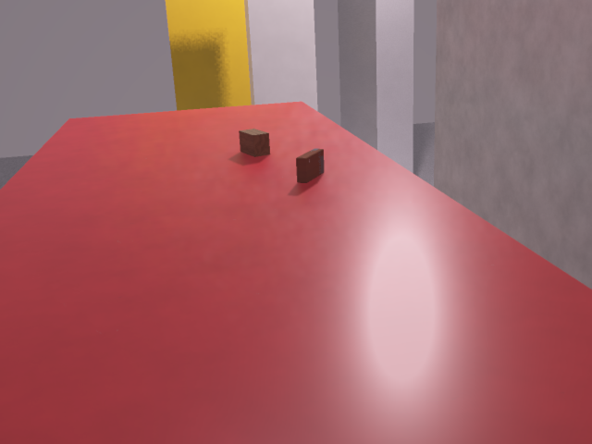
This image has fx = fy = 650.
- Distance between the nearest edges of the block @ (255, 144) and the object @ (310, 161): 0.139 meters
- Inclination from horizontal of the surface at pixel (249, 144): 90 deg
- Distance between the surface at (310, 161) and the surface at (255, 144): 0.176 meters
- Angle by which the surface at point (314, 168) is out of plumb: 0 deg
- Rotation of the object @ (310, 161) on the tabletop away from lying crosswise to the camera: 65 deg
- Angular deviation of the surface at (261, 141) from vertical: 0 deg
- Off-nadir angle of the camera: 72 deg
